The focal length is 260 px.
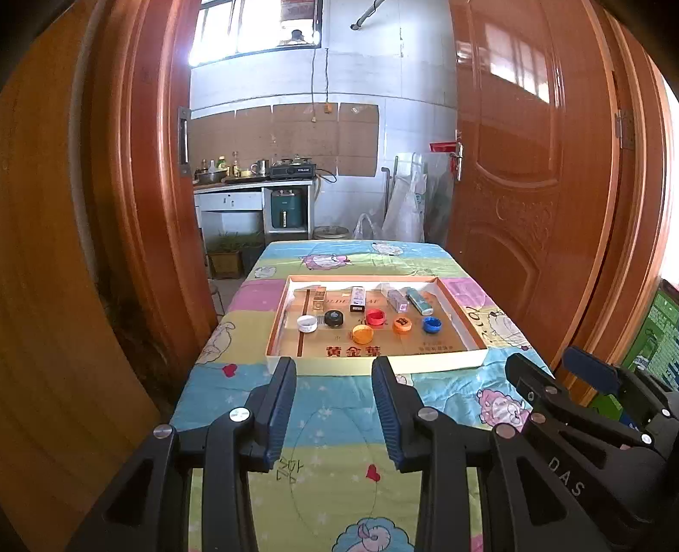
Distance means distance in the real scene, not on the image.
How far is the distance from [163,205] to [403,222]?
148.1cm

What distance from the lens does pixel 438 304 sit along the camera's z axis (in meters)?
0.473

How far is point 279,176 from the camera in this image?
1.665 m

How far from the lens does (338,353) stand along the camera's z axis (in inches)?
13.94

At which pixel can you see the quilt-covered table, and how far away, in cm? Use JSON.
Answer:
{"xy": [339, 477], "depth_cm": 19.5}

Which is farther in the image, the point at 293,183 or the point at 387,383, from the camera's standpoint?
the point at 293,183

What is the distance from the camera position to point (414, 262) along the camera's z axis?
2.196 feet

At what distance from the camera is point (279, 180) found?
66.01 inches

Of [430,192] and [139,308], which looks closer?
[139,308]

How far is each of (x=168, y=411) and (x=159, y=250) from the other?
7.97 inches

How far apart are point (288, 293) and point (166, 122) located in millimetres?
352

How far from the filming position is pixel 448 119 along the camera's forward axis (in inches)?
76.21

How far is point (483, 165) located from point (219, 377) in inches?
42.46

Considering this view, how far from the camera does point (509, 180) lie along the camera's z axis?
0.716 m

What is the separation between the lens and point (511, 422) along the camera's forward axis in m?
0.233

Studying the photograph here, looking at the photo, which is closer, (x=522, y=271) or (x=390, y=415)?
(x=390, y=415)

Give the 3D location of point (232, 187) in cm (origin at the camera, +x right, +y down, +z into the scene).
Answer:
(-73.3, -62.1, 165.0)

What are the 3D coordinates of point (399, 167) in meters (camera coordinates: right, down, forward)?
(0.527, -0.959, 2.132)
